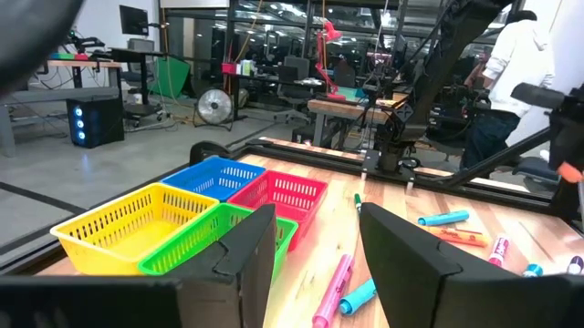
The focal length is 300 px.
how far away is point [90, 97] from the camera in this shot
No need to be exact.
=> Around 3.0 meters.
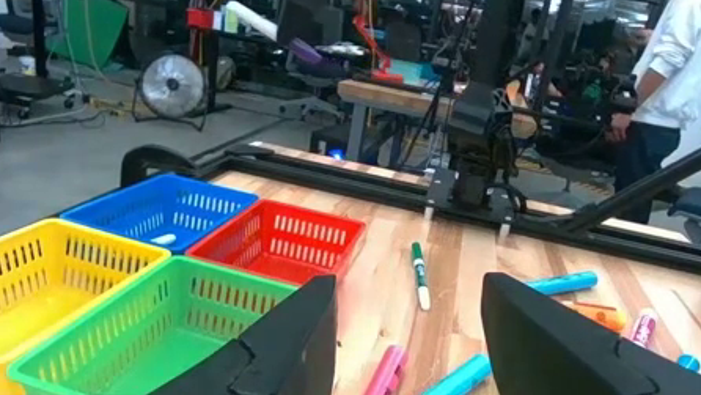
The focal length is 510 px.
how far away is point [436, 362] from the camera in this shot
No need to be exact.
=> Around 0.4 meters.
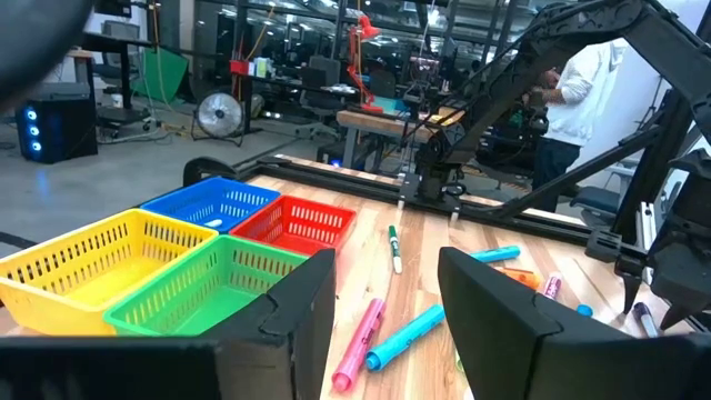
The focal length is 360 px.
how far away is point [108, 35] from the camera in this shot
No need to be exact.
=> Around 3.3 meters.
